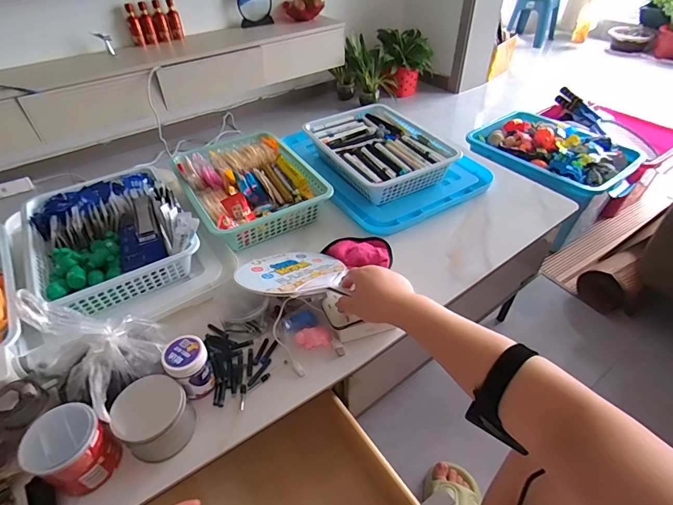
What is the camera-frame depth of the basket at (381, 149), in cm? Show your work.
Edges: (303, 128), (461, 155)
Actual span across the view ≈ 39.5 cm
Span in pixels = √((461 - 303)² + (155 - 128)²) = 160 px
Focal length ≈ 390 px
Depth = focal length × actual span / span in pixels = 390 × 39.5 / 160 = 96.3 cm
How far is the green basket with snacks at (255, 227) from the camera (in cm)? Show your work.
Edges: (196, 214), (314, 169)
Actual span across the view ≈ 27.5 cm
Span in pixels = √((314 - 196)² + (214 - 169)²) = 126 px
Depth = focal length × actual span / span in pixels = 390 × 27.5 / 126 = 85.1 cm
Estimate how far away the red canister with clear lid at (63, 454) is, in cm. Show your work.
Edges: (23, 471), (94, 410)
Actual span across the view ≈ 10.7 cm
Span in pixels = √((94 - 23)² + (471 - 410)²) = 94 px
Depth = focal length × actual span / span in pixels = 390 × 10.7 / 94 = 44.4 cm
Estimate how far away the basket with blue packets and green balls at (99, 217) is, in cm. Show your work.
Edges: (26, 269), (199, 220)
Actual span across the view ≈ 33.0 cm
Span in pixels = √((199 - 26)² + (269 - 220)²) = 180 px
Depth = focal length × actual span / span in pixels = 390 × 33.0 / 180 = 71.5 cm
